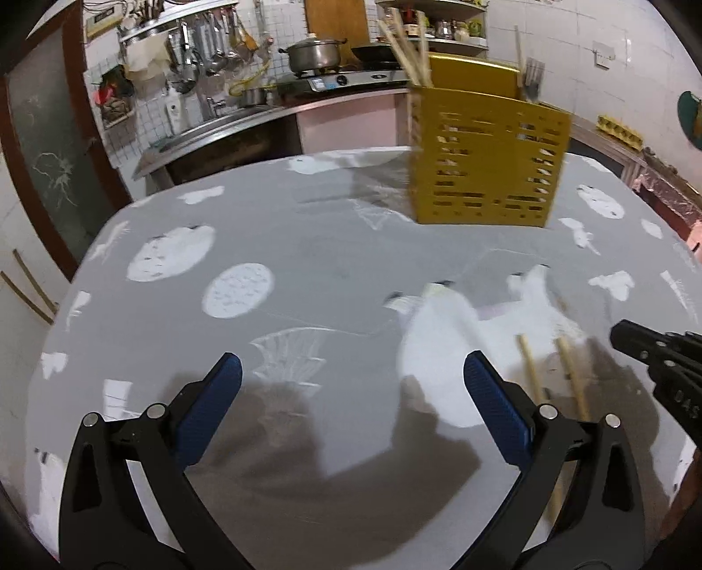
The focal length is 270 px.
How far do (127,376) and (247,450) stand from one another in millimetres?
123

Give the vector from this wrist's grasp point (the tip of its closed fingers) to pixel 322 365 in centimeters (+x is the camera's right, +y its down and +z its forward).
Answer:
(-1.7, 1.8, 2.8)

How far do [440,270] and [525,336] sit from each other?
0.276 feet

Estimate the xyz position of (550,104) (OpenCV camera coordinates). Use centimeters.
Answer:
(125.9, -110.7, 108.2)

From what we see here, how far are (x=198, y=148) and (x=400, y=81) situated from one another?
973 millimetres

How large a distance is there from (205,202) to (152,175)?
592 millimetres

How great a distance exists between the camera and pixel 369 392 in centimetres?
14.4

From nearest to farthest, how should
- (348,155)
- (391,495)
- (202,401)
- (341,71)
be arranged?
(202,401) < (391,495) < (348,155) < (341,71)

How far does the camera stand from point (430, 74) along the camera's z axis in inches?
8.02

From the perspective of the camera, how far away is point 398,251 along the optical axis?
22.4cm

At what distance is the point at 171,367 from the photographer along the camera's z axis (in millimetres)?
158

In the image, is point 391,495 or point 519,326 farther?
point 519,326

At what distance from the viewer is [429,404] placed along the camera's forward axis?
0.442ft

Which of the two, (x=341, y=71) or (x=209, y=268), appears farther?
(x=341, y=71)

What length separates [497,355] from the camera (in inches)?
5.88

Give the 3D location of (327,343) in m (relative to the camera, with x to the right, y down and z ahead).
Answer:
(-0.015, 0.041, 0.169)

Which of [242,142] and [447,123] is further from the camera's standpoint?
[242,142]

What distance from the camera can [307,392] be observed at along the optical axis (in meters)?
0.146

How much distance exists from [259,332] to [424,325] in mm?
112

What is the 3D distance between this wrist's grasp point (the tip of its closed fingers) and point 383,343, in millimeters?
42

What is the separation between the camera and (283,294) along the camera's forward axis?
0.201m

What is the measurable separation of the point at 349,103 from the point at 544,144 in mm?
1015

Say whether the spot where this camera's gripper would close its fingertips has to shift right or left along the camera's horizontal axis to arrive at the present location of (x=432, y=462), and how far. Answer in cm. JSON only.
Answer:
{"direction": "right", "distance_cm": 4.2}

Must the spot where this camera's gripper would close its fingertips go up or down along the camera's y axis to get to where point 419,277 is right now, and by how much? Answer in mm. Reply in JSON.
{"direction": "up", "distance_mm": 36}

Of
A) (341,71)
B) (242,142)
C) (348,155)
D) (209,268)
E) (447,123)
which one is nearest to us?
(447,123)

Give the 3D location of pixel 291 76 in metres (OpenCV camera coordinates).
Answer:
(-0.293, -0.993, 1.035)

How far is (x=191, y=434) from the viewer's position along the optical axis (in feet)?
0.207
